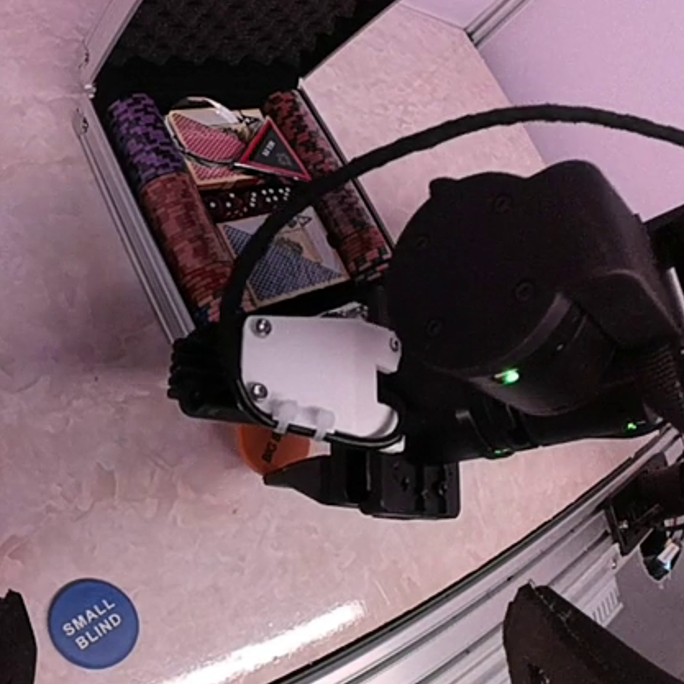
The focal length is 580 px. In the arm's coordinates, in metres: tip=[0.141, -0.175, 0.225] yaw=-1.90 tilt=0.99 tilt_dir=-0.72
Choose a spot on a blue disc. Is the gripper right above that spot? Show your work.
Blue disc: at (92, 619)
Spot straight below the gripper: (57, 602)
Error right in the picture ≈ 0.018 m
Error up in the picture ≈ -0.007 m
Picture right, in the arm's axes = (cos(yaw), sin(yaw)) = (cos(-1.90), sin(-1.90)) = (-0.323, -0.946)
Picture up, in the arm's axes = (-sin(yaw), cos(yaw)) = (0.946, -0.323)
Move = error right * picture right + error up * picture up = 0.018 * (-0.323, -0.946) + (-0.007) * (0.946, -0.323) = (-0.012, -0.015) m
New position = tip + move = (0.141, -0.175) + (-0.012, -0.015) = (0.129, -0.190) m
Distance to move = sqrt((-0.012)^2 + (-0.015)^2) = 0.019 m
Lined up (within 0.02 m)? 0.019 < 0.02, so yes
